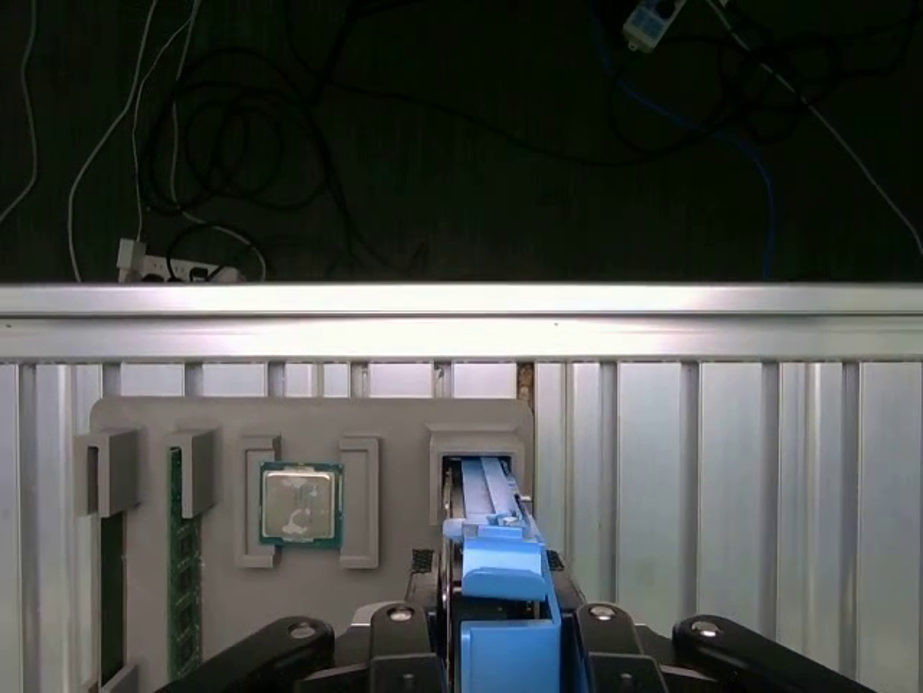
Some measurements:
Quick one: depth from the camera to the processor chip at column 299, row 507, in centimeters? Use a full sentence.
Looking through the camera, the processor chip at column 299, row 507 is about 25.4 centimeters away.
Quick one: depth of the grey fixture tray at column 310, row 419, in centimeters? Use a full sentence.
Looking through the camera, the grey fixture tray at column 310, row 419 is about 26.4 centimeters away.
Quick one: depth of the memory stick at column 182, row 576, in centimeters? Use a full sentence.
Looking through the camera, the memory stick at column 182, row 576 is about 24.8 centimeters away.
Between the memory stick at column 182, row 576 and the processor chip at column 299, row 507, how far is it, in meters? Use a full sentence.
The distance separating the processor chip at column 299, row 507 and the memory stick at column 182, row 576 is roughly 0.058 meters.
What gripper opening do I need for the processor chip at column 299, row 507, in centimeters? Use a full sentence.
Edge to edge, the processor chip at column 299, row 507 spans 3.6 centimeters.
